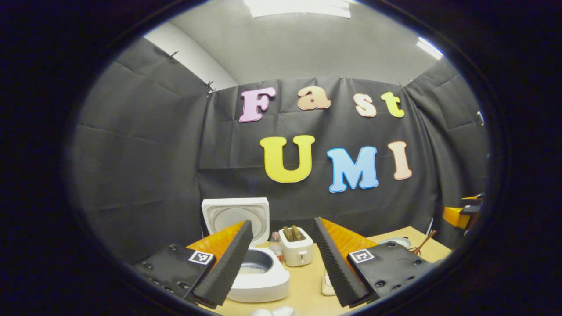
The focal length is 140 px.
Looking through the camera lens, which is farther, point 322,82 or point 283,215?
point 322,82

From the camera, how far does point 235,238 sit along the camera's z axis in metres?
0.103

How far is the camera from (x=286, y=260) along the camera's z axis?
1.623 feet

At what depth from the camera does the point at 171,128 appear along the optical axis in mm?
752

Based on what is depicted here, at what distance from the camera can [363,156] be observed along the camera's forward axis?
32.59 inches

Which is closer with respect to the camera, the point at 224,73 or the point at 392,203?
the point at 392,203

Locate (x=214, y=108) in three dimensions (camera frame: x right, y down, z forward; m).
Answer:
(-0.644, -0.558, 1.141)

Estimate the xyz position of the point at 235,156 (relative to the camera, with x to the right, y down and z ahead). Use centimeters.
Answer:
(-33.5, -2.3, 99.1)

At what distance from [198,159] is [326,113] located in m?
1.103

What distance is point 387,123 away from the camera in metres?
0.827

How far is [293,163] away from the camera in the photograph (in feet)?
3.024

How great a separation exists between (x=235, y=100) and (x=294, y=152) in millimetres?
774

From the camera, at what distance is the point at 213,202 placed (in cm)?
44.8

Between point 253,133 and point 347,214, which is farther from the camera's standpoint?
point 253,133

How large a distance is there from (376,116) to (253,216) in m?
1.115

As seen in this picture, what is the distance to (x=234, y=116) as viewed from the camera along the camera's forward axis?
3.546 ft

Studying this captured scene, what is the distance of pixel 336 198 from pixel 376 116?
0.769 metres

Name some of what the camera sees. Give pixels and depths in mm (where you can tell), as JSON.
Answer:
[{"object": "rice cooker", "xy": [259, 276]}, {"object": "bench", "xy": [308, 285]}, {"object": "white toaster", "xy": [297, 250], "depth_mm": 478}, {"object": "small bottle", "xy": [275, 245], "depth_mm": 531}]
